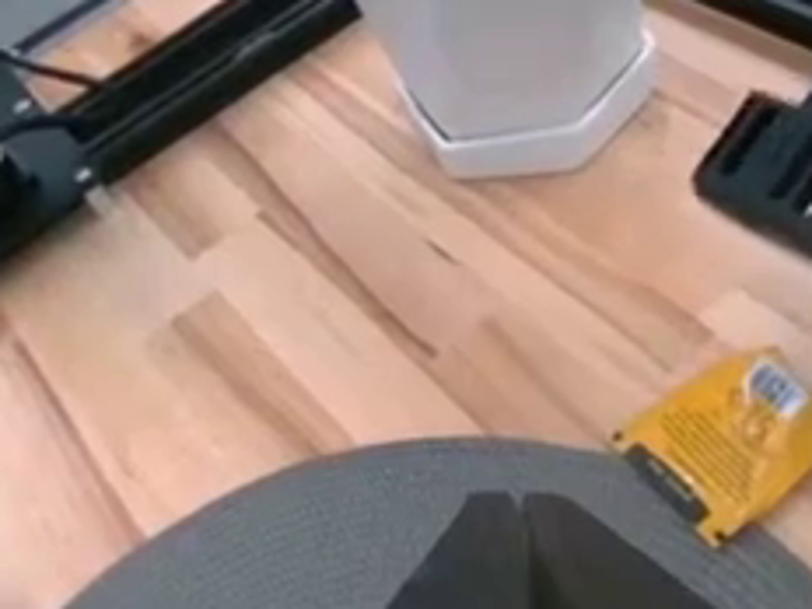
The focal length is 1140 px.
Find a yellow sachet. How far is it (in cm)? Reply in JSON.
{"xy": [736, 442], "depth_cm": 41.4}
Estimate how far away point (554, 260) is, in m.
0.51
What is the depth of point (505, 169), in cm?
55.3
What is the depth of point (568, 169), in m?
0.55
